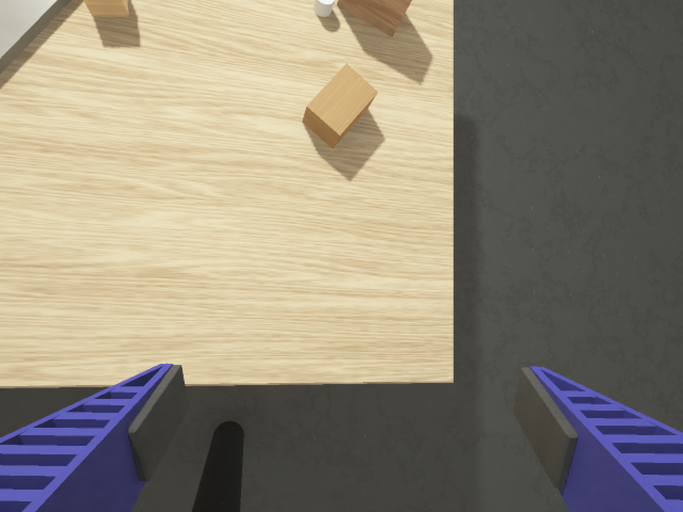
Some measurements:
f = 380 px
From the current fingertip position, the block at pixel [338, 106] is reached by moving 11 mm left, 78 mm up and 309 mm forward.
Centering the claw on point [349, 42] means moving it 2 mm left and 145 mm up.
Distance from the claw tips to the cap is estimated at 415 mm.
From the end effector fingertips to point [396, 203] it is 321 mm.
